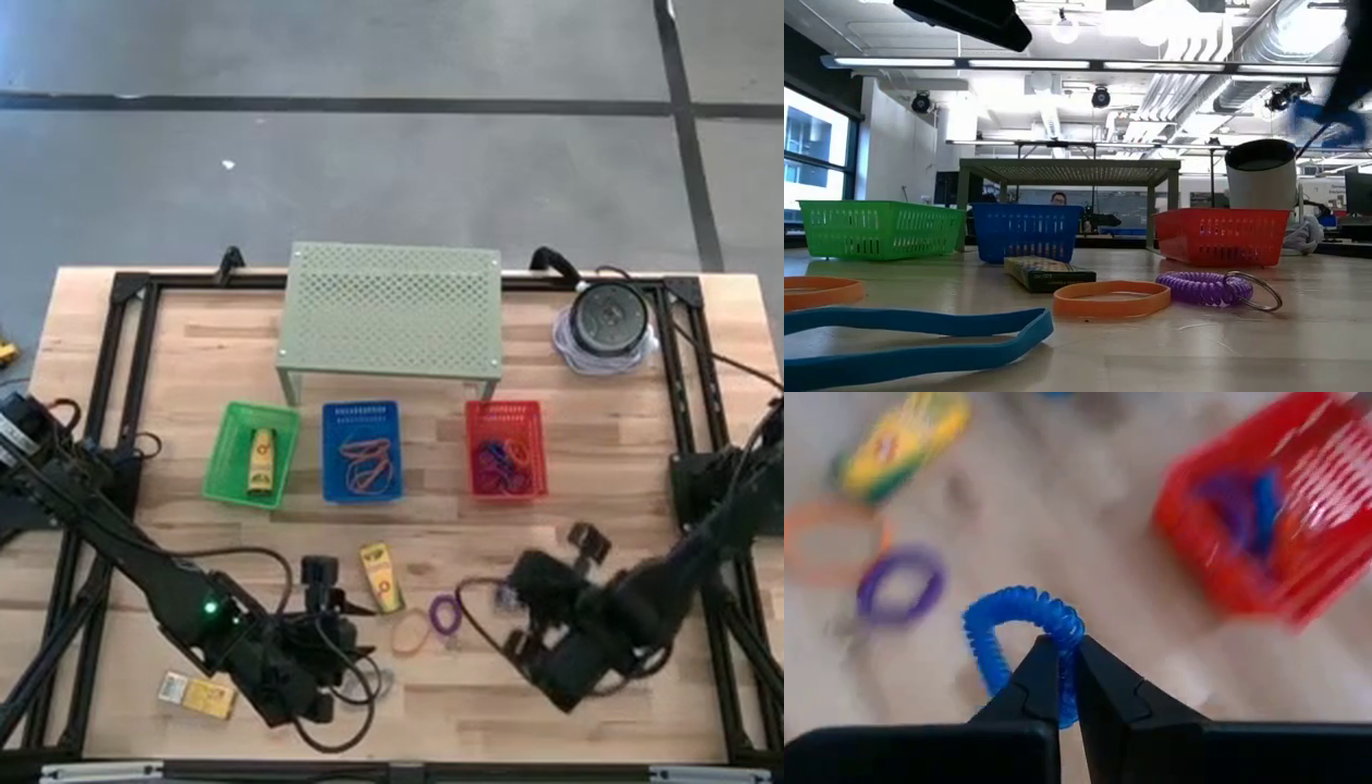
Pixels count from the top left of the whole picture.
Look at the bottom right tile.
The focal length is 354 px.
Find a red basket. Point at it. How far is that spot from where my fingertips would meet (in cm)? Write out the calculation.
Where the fingertips would meet: pixel (1070, 647), depth ≈ 10.9 cm
Red basket: pixel (1276, 524), depth ≈ 23.1 cm
Forward = object depth - fingertip depth = 23.1 - 10.9 = 12.2 cm
Right of the fingertips ≈ 14.8 cm
Down from the fingertips ≈ -6.0 cm
Total distance = sqrt(forward^2 + right^2 + down^2) = sqrt(12.2^2 + 14.8^2 + (-6.0)^2) = 20.1 cm
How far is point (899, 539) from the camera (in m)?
0.23
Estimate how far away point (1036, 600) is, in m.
0.10
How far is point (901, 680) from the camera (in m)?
0.20
